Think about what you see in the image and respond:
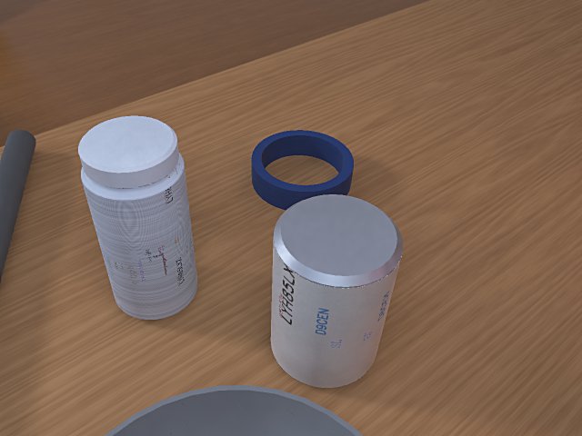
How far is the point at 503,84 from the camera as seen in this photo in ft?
2.204

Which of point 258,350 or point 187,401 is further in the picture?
point 258,350

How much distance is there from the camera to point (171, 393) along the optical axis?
0.355 meters

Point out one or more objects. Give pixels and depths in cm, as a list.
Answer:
- can [331, 288]: 29.0 cm

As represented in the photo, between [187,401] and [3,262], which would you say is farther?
[3,262]

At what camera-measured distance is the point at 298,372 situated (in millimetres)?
354

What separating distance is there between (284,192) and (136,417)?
23.5 centimetres

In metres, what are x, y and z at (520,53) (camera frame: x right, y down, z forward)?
(0.307, -0.221, 0.738)

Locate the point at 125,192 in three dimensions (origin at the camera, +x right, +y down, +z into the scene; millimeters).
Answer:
(-94, -15, 313)

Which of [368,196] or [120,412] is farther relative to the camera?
[368,196]

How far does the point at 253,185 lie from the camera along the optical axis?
1.672ft

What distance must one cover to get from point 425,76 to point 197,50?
2.020m

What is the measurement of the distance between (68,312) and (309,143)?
267 millimetres

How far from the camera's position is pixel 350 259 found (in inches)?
11.71

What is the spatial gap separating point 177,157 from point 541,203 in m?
0.351

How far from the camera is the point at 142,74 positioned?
2333mm

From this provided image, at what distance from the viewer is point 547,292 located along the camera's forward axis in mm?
430

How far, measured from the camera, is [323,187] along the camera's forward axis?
18.75 inches
